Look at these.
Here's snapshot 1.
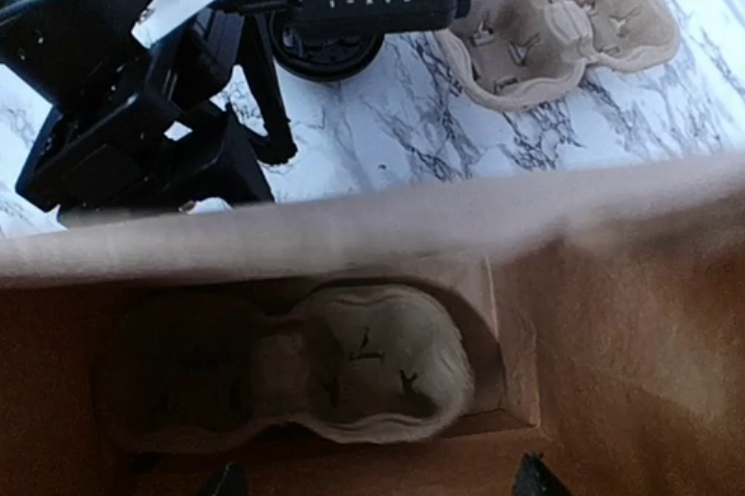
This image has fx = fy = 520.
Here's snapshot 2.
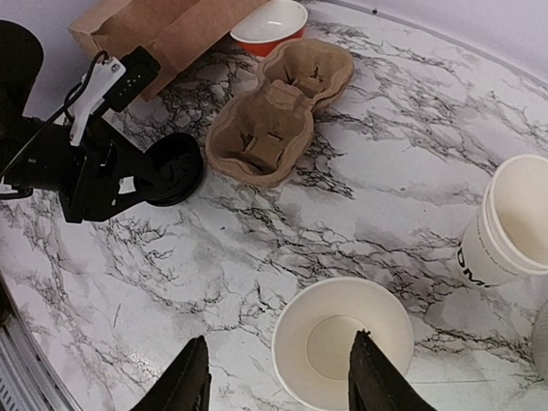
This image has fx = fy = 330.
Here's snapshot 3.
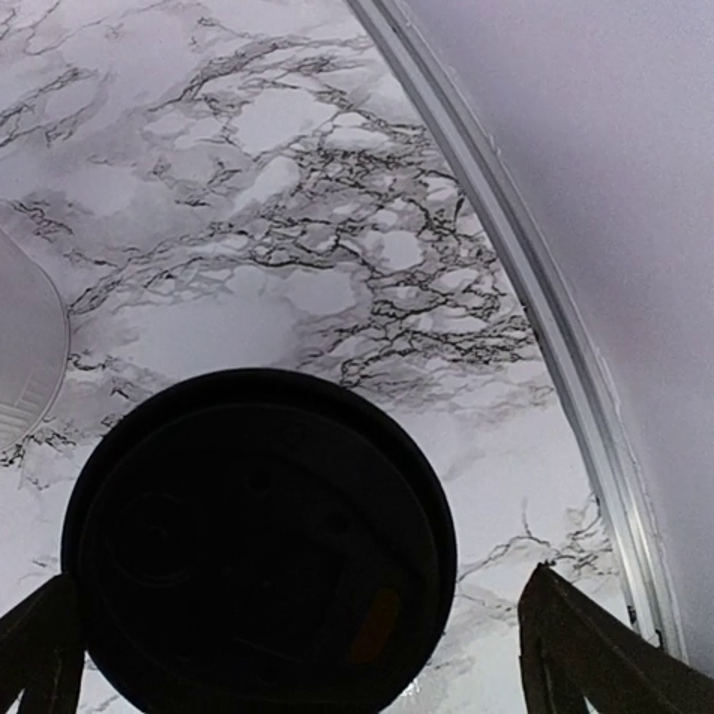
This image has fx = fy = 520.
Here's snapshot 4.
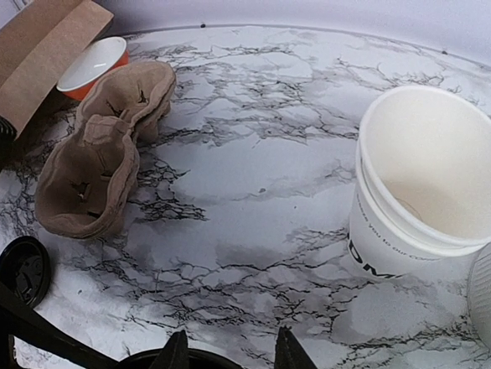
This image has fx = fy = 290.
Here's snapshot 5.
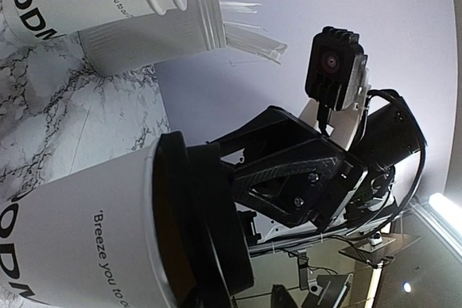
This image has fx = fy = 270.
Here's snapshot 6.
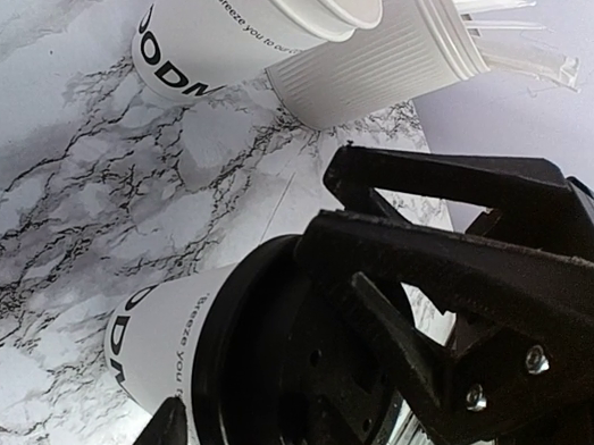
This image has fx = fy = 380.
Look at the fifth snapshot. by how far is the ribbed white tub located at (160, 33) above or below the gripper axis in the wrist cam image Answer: 100 mm up.
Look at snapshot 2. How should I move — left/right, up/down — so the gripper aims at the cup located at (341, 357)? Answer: 60 mm right, 174 mm down.
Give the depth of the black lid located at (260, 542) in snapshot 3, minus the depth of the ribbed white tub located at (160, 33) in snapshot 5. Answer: -154 mm.
